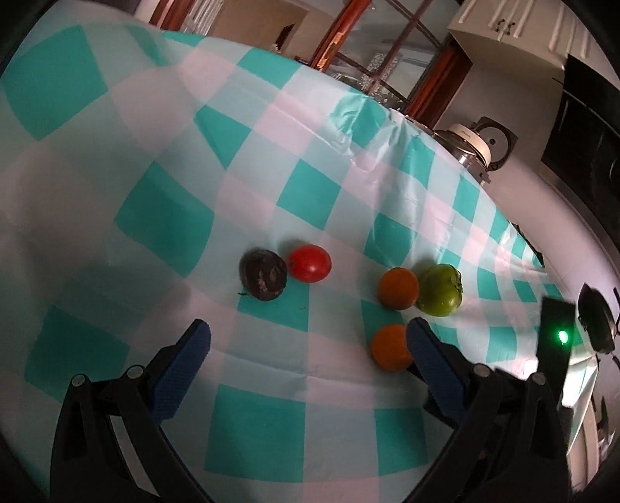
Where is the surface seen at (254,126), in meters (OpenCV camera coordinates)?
(-0.051, -0.123, 0.199)

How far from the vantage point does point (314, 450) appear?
0.11 meters

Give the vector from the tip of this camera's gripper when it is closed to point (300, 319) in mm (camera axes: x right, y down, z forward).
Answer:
(-5, 14, 49)

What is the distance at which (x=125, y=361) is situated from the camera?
0.304ft

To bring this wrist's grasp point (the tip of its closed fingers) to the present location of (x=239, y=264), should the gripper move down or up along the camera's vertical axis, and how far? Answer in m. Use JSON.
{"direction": "up", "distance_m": 0.029}

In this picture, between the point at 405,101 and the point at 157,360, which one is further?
the point at 405,101

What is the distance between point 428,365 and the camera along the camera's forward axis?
79 millimetres

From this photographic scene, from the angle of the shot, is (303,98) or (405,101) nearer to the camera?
(303,98)

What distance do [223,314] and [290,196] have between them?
0.13 m

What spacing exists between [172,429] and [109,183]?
125 millimetres

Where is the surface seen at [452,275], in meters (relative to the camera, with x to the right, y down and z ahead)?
(0.168, 0.022, 0.241)

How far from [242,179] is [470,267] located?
343mm

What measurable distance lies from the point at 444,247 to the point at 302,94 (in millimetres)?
257

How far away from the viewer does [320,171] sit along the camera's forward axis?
0.23 metres

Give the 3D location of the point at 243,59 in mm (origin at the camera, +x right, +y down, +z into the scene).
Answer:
(-64, -195, 171)

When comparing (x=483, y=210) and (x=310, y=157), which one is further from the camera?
(x=483, y=210)

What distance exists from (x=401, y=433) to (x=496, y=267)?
1.153ft

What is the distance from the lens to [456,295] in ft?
0.76

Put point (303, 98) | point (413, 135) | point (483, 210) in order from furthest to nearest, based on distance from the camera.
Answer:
point (483, 210) > point (413, 135) > point (303, 98)

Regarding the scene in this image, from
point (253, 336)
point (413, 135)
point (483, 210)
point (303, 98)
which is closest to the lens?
point (253, 336)

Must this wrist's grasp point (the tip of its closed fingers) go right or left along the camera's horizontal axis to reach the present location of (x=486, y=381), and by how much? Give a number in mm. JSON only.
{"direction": "right", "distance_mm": 58}

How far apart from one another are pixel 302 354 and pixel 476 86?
1644mm

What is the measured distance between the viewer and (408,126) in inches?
9.07

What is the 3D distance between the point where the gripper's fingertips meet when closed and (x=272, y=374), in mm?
46

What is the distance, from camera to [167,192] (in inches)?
4.59

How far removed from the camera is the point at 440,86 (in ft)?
3.38

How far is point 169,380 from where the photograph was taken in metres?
0.06
